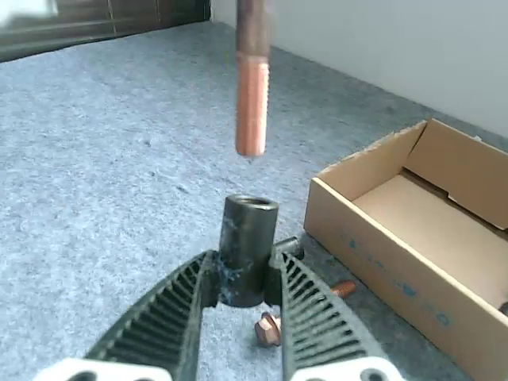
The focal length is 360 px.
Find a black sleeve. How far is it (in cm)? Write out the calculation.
Location: (244, 248)
Opposite edges: (237, 307), (252, 197)
Size in the image = sqrt((252 - 237)^2 + (307 - 197)^2) = 111 px
Actual size: about 3.5 cm
Distance from the camera = focal length * actual size / size in the image = 360 * 3.5 / 111 = 11.4 cm
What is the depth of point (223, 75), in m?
0.517
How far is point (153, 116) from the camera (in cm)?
41.7
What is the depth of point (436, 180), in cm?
32.2
